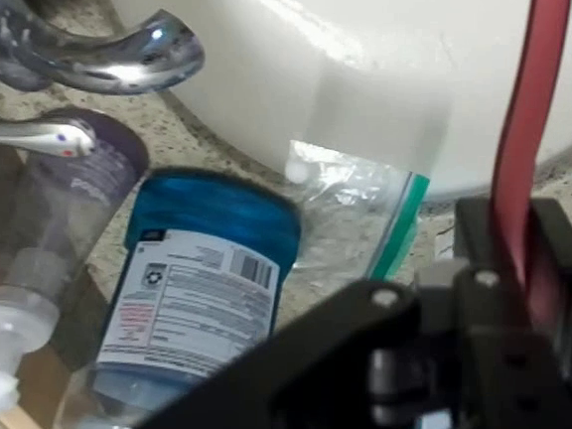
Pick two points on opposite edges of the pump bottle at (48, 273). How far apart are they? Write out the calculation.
Physical size ~ 19.6 cm
Edges: (5, 408), (101, 113)
Size in pixels = sqrt((101 - 5)**2 + (408 - 113)**2) = 310 px
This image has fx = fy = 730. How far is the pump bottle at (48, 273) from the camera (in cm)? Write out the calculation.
Distance from the camera = focal length * physical size / size in pixels = 730 * 19.6 / 310 = 46.2 cm
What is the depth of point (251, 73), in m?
0.556
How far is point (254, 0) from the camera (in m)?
0.548
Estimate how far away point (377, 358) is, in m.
0.115
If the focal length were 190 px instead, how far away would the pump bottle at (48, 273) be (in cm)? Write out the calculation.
Distance from the camera = focal length * physical size / size in pixels = 190 * 19.6 / 310 = 12.0 cm
